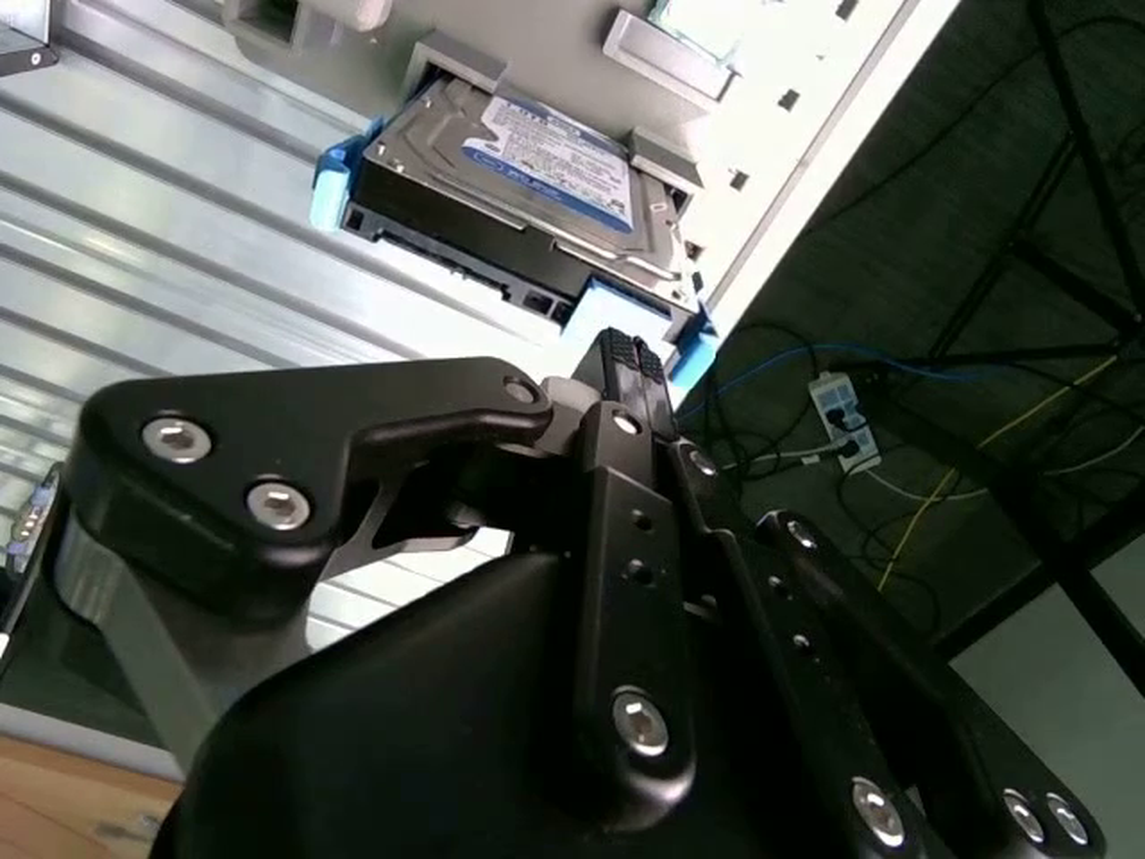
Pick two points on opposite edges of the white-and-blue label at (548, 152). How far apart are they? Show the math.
Real size ≈ 5.7 cm
Edges: (483, 121), (631, 193)
Size in pixels = √((631 - 483)² + (193 - 121)²) = 165 px
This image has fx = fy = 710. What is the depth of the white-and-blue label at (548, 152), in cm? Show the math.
Depth = focal length · real size / size in pixels = 710 · 5.7 / 165 = 24.5 cm
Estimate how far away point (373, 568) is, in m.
0.486
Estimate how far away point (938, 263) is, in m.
1.179
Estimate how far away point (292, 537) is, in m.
0.069
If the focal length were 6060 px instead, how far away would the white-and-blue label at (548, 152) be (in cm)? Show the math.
Depth = focal length · real size / size in pixels = 6060 · 5.7 / 165 = 209.3 cm
